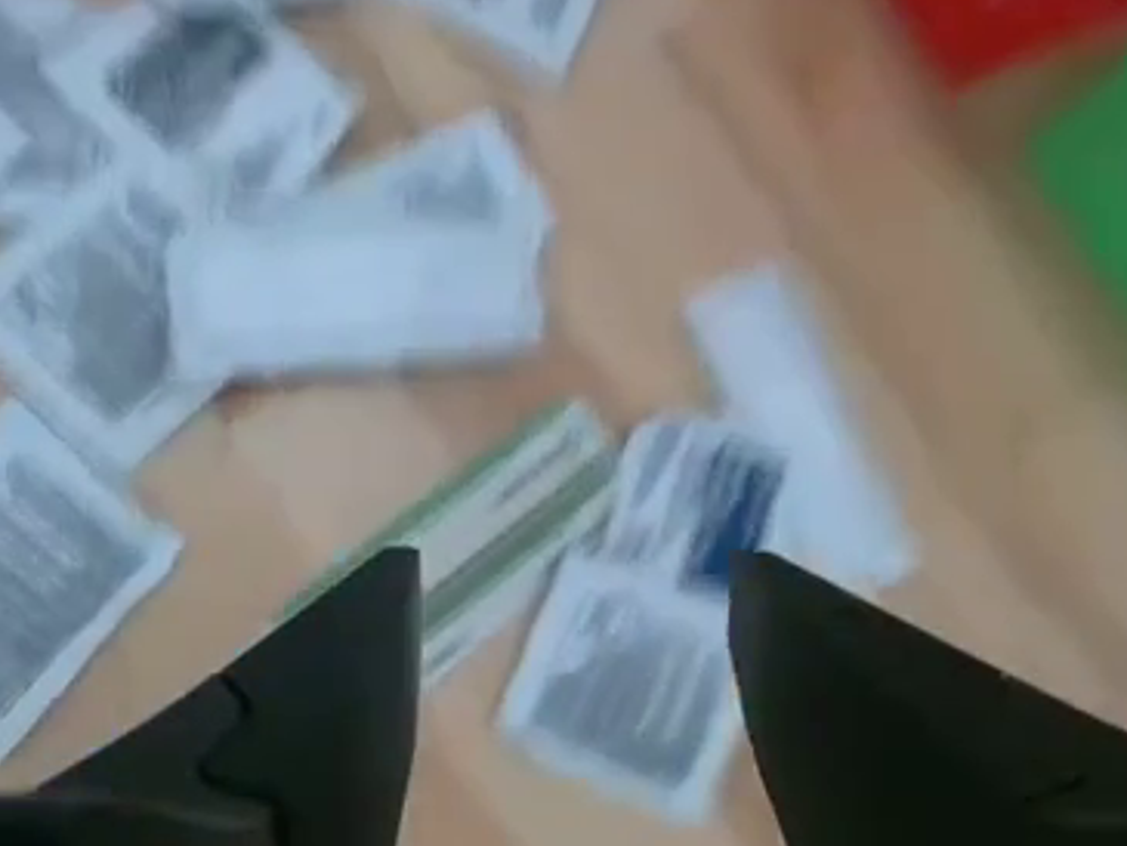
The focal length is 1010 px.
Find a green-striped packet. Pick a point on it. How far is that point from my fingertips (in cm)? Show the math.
Where the fingertips would meet: at (580, 587), depth ≈ 10.9 cm
Green-striped packet: at (526, 501), depth ≈ 23.3 cm
Forward = object depth − fingertip depth = 23.3 − 10.9 = 12.4 cm
Right of the fingertips ≈ -0.1 cm
Down from the fingertips ≈ 0.1 cm
Straight-line distance = √(forward² + right² + down²) = √(12.4² + (-0.1)² + 0.1²) = 12.4 cm
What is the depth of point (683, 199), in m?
0.265
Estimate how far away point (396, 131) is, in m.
0.243
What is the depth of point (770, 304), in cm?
26.7
